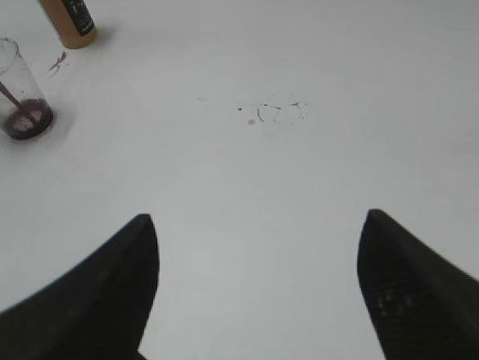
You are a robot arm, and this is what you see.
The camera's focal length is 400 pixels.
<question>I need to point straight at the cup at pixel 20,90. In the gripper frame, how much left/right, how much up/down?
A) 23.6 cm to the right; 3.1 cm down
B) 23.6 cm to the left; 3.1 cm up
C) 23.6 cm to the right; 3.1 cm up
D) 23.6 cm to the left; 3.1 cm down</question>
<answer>D</answer>
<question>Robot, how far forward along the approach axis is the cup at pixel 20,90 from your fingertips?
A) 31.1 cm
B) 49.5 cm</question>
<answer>A</answer>
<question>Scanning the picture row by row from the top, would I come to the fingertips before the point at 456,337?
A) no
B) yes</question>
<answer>B</answer>
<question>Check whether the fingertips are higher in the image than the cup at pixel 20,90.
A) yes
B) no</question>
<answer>B</answer>
